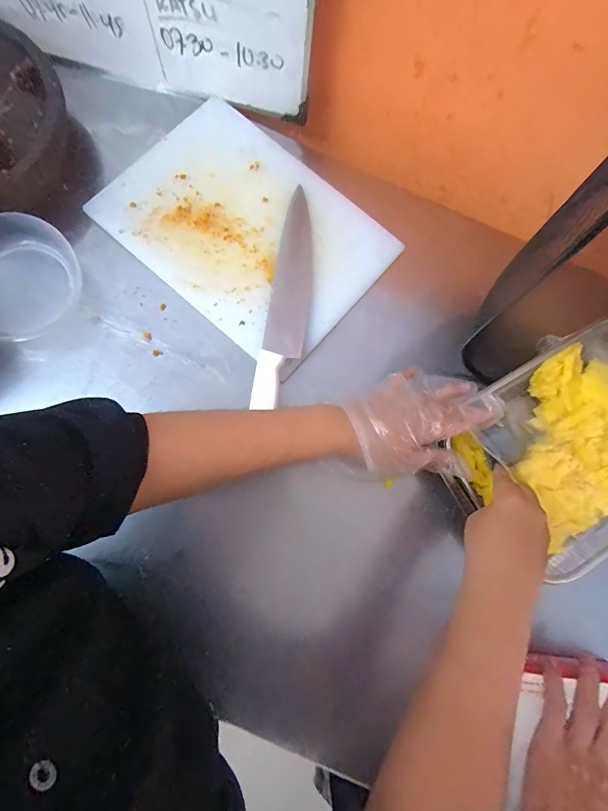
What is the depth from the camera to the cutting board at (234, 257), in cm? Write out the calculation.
Opposite edges: (145, 152), (341, 320)
Actual size across the view: about 34.4 cm
Apparent size = sqrt((341 - 145)^2 + (320 - 152)^2) = 258 px
Focal length: about 380 px
Depth = focal length * actual size / apparent size = 380 * 34.4 / 258 = 50.7 cm
